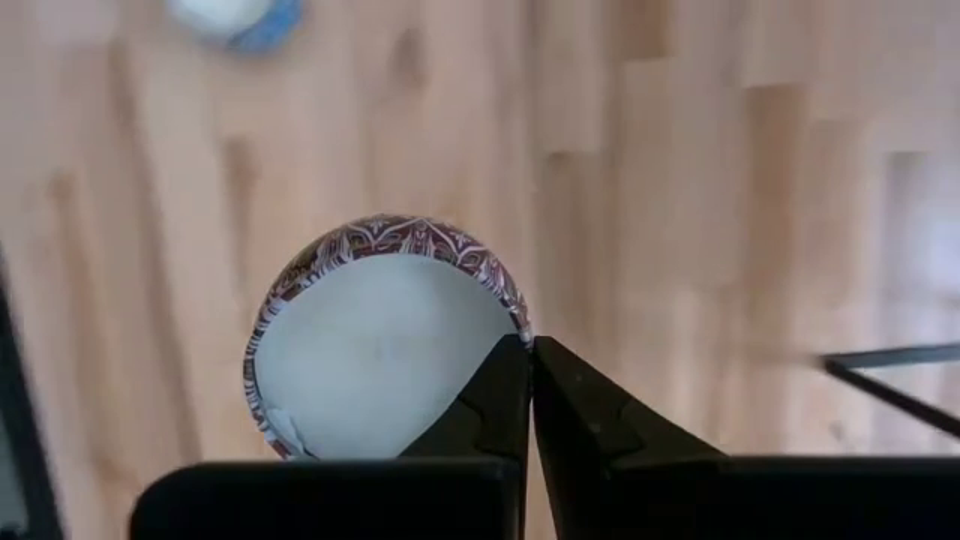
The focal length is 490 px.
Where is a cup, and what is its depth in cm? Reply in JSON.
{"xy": [395, 302], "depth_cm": 10.8}
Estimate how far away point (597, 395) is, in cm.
7.4
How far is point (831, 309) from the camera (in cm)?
31.5
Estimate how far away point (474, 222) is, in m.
0.295
